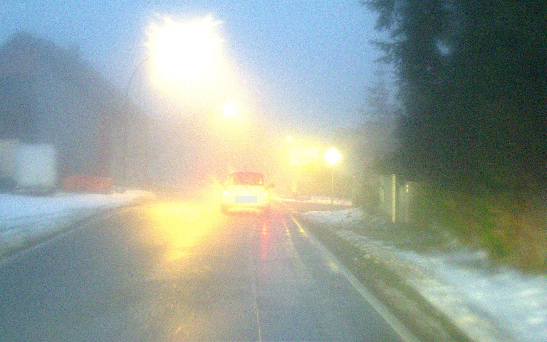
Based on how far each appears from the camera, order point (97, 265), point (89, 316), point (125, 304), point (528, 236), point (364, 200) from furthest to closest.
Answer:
point (364, 200), point (97, 265), point (528, 236), point (125, 304), point (89, 316)

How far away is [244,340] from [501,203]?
510 cm

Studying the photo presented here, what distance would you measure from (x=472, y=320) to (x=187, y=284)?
152 inches

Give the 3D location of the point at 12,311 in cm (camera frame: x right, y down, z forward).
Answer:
(-249, 137, 936)

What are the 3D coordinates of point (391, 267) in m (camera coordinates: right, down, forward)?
(1.69, 1.40, 13.72)

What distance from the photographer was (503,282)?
11350 millimetres

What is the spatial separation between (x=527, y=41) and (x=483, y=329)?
3.76 meters

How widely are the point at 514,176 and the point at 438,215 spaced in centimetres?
702

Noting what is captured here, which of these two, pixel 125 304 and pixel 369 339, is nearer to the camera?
pixel 369 339

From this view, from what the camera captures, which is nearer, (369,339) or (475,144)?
(369,339)

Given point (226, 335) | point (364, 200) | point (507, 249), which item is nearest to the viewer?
point (226, 335)

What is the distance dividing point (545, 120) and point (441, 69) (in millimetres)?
10194

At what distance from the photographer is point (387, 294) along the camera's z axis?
433 inches

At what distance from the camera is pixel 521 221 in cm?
1150

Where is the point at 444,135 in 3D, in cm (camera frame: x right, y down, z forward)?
(307, -56, 1735)

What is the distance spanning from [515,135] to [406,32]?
7.93 meters

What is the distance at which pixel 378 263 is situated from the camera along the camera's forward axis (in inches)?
568

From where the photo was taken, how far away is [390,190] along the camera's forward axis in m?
26.5

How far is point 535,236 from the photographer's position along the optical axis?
1128cm

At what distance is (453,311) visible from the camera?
942 centimetres

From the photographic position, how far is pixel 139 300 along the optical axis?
1032cm

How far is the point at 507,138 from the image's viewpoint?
12.3 meters
